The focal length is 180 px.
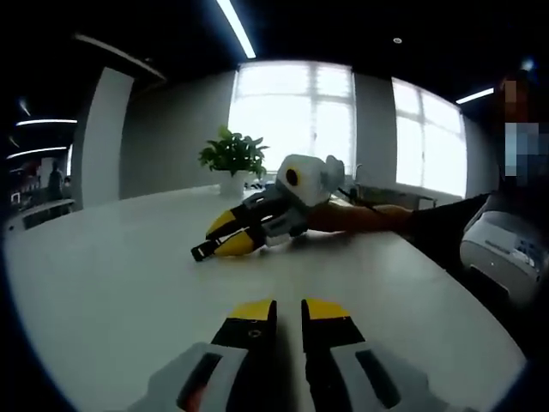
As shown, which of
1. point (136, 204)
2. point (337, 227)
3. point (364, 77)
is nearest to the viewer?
point (337, 227)

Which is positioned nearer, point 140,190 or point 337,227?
point 337,227

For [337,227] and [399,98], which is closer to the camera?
[337,227]

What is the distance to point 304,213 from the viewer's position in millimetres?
249

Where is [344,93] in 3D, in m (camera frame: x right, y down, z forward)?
(0.903, -1.765, 2.099)

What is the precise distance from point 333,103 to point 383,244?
100.34 inches

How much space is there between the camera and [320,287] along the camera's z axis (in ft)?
0.531

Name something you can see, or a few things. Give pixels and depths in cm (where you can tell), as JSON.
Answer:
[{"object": "white pot", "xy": [232, 182], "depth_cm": 89.2}, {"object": "table", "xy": [111, 275]}]

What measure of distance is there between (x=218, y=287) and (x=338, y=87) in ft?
9.431

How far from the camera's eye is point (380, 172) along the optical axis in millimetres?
2156

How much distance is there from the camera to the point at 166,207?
1.665 feet

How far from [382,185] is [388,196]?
0.602ft

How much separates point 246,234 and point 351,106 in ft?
8.822

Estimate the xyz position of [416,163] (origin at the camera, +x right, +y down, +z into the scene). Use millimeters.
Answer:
(1997, -769, 2078)

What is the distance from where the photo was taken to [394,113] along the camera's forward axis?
197.1 centimetres

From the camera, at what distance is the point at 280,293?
150 millimetres

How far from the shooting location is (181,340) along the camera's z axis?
0.276 ft

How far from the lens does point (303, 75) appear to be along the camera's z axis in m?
2.090
